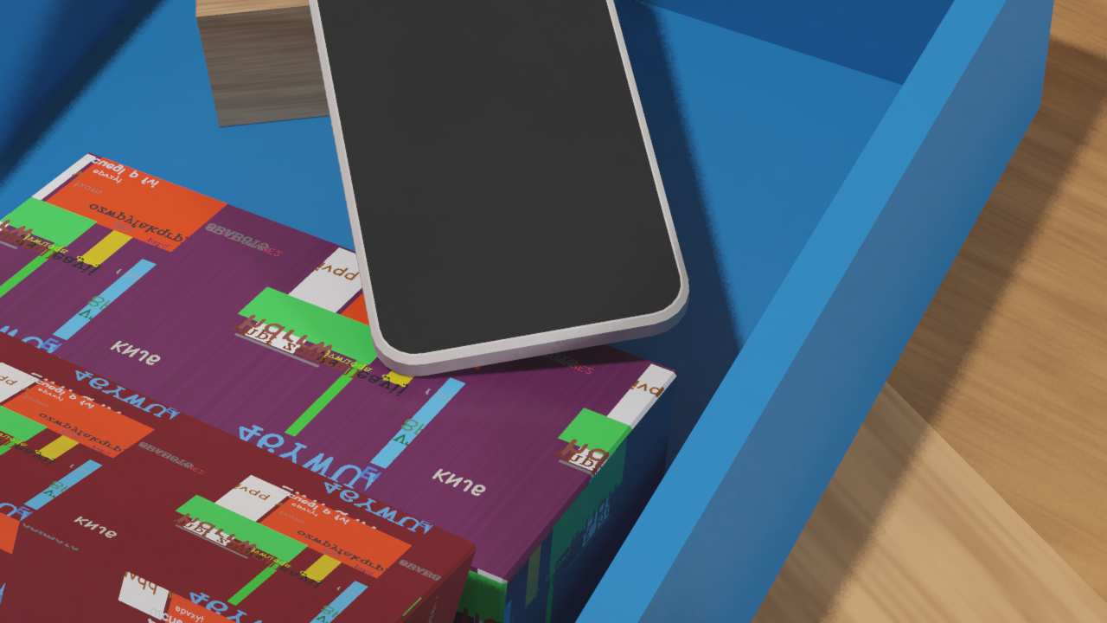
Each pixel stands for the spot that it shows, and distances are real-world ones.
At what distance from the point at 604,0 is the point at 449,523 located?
0.156 metres

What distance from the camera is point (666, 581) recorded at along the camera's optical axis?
1.751 feet

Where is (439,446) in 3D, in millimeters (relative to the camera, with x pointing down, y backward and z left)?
(30, -582, 25)

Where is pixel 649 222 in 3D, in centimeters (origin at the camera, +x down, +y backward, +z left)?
(-2.1, -61.4, -2.3)

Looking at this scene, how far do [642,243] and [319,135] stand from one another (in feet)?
0.465

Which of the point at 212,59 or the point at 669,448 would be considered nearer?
the point at 669,448

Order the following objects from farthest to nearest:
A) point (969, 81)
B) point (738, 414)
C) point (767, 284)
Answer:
point (767, 284)
point (969, 81)
point (738, 414)

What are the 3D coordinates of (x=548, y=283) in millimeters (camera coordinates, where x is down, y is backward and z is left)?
(-7, -605, 1)

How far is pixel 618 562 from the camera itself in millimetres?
534

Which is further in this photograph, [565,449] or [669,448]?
[669,448]

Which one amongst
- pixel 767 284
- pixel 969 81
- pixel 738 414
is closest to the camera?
pixel 738 414

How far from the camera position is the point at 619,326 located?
600mm

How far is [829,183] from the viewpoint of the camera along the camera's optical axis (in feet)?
2.289

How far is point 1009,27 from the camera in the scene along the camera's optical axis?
25.57 inches

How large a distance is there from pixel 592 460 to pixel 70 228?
14.9cm

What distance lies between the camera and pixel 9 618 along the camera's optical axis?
49.6 cm

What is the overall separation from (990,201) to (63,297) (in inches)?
9.72

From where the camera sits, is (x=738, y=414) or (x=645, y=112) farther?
(x=645, y=112)

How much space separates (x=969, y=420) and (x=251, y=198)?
0.663ft

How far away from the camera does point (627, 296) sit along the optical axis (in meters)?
0.603

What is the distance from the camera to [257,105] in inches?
28.26

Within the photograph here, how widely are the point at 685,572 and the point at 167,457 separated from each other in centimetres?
11.0

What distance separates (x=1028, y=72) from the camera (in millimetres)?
688
